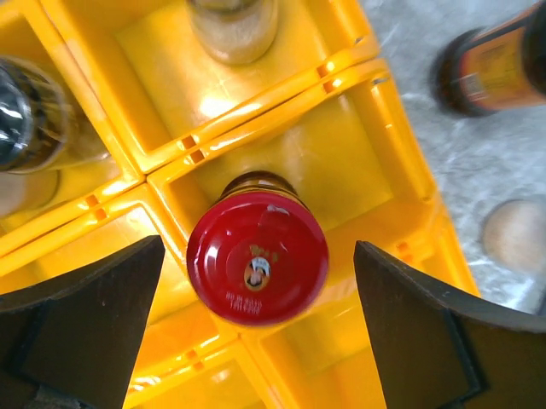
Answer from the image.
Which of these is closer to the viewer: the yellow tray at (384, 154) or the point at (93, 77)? point at (93, 77)
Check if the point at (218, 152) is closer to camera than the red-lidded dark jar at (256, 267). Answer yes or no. No
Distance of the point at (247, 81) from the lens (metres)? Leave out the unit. 0.263
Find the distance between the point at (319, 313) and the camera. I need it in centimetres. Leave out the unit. 30.6
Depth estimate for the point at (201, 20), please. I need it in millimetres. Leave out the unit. 187
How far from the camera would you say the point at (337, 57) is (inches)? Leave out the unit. 7.6
